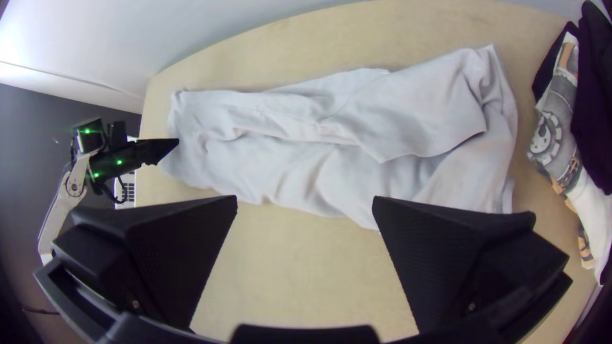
Where along the depth axis is the t-shirt at <306, 140>, counting from the camera? Use a full sentence. The t-shirt at <306, 140> has a depth from the camera of 26.3 centimeters.
Depth of the spot at <160, 196> from the viewer? Use a full sentence. The spot at <160, 196> has a depth from the camera of 47.1 centimeters.
What's the camera depth reading for the spot at <211, 214>? Use a full sentence. The camera sees the spot at <211, 214> at a depth of 8.0 centimeters.
Less than 20 centimeters between the lens and the spot at <414, 274>? Write 1 for yes and 0 for no. 1
What's the extra depth of the spot at <160, 63> beyond the spot at <345, 28>? Use a full sentence. The camera's distance to the spot at <160, 63> is greater than its distance to the spot at <345, 28> by 26.0 centimeters.
